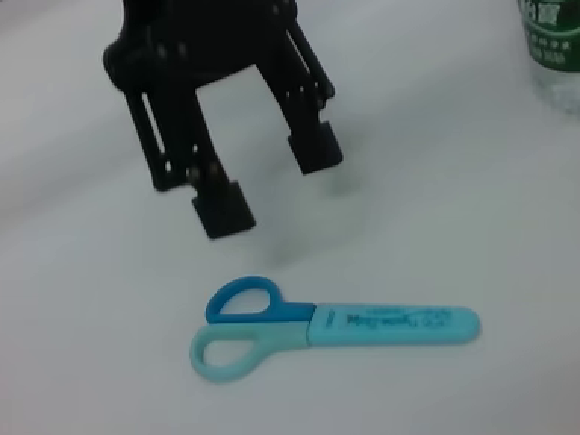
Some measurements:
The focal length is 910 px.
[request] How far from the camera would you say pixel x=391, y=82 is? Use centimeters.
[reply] Its depth is about 48.2 cm.
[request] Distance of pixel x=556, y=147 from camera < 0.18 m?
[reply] No
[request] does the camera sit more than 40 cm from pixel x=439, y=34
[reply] Yes
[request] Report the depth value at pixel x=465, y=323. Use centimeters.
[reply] About 34.2 cm from the camera.
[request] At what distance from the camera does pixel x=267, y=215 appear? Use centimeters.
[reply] 43.9 cm.
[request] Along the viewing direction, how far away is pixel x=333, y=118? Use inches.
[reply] 18.8 in or so.
